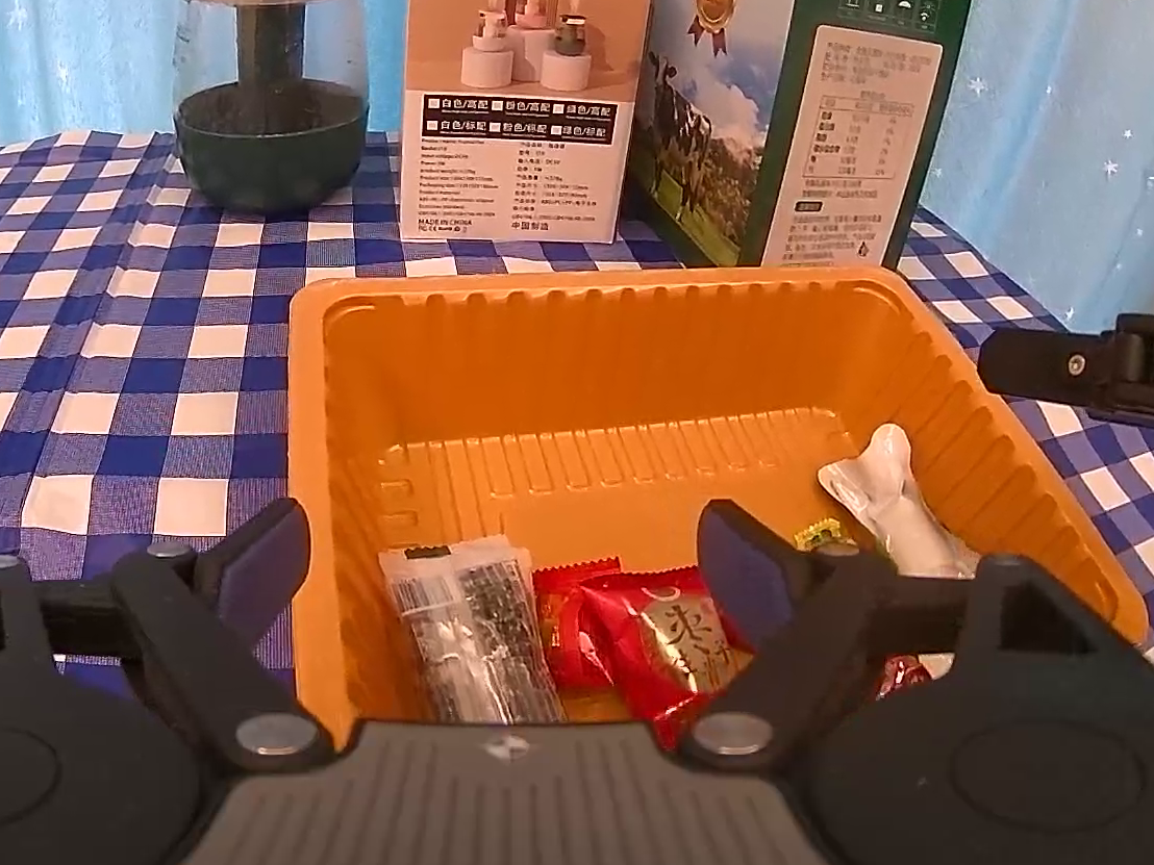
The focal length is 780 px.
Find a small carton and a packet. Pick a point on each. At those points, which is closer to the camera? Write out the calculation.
Small carton: pixel (528, 14), depth ≈ 39.8 cm
Packet: pixel (465, 596), depth ≈ 22.5 cm
Comparison: 22.5 < 39.8
Closer: packet
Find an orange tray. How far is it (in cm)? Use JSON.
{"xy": [575, 417], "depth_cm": 32.9}
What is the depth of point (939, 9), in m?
0.352
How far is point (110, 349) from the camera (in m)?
0.348
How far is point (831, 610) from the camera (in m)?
0.080
